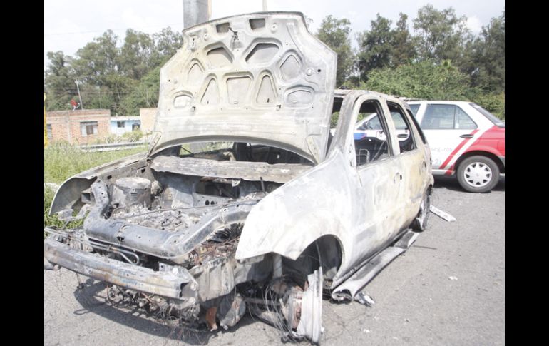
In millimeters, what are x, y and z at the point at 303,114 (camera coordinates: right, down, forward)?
(248, -502, 3359)

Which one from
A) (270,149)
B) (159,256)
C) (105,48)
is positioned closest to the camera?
(159,256)

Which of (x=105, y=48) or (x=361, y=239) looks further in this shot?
(x=105, y=48)

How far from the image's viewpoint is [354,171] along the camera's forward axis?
10.4 ft

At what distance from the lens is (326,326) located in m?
2.97

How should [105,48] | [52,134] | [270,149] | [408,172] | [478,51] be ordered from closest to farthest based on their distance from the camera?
1. [408,172]
2. [270,149]
3. [52,134]
4. [478,51]
5. [105,48]

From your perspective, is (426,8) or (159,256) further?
(426,8)

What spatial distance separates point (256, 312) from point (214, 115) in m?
1.84

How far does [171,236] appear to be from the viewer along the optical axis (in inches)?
98.2

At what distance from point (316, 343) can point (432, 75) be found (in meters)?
23.5

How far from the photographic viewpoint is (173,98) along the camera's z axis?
409cm

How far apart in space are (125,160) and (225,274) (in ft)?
6.89

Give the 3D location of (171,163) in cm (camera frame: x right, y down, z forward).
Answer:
(-102, -9, 388)

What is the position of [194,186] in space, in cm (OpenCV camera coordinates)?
(-77, 13, 377)

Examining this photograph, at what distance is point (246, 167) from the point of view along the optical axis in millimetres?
3469

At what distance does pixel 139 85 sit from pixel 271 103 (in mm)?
59572

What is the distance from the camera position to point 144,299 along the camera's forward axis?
289 centimetres

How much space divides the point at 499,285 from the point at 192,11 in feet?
19.9

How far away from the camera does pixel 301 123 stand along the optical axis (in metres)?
3.35

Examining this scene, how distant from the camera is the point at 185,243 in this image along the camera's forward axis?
94.0 inches

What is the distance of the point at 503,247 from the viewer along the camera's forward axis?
476cm

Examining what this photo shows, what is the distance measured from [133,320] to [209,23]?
277cm

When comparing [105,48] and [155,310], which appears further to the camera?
[105,48]
